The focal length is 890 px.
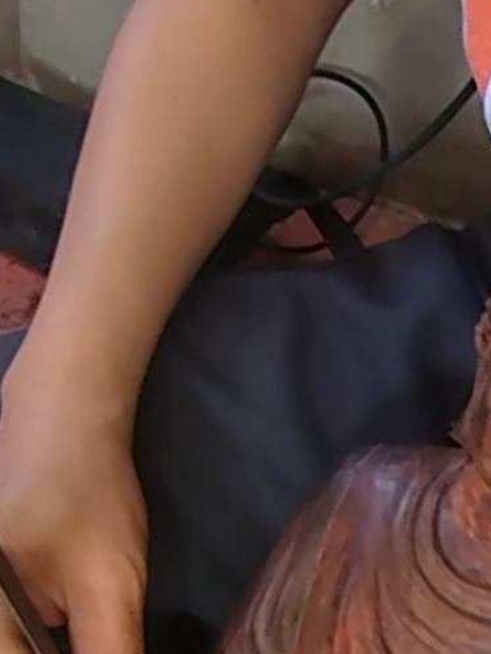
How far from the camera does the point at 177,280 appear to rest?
0.331 meters

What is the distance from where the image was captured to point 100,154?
33.6cm

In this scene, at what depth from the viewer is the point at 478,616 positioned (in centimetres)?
23.5

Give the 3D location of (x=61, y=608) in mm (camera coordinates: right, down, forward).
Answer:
(-55, 84, 261)

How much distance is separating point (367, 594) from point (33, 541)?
97 millimetres

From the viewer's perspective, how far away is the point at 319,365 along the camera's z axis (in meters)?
0.333

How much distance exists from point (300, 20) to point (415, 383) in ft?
0.487

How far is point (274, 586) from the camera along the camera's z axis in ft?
0.936

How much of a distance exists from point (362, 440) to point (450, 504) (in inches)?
2.86

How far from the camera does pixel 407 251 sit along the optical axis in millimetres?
367

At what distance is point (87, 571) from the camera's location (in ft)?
0.845

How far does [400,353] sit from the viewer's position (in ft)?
1.080

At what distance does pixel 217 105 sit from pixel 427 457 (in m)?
0.156

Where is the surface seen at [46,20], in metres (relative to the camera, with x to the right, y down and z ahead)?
(-0.170, -0.260, 0.792)

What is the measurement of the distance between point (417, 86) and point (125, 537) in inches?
19.87

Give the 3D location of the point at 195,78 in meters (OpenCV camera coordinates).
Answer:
(-0.018, -0.090, 0.336)

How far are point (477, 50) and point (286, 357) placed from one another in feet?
0.438

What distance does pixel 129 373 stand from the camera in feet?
0.988
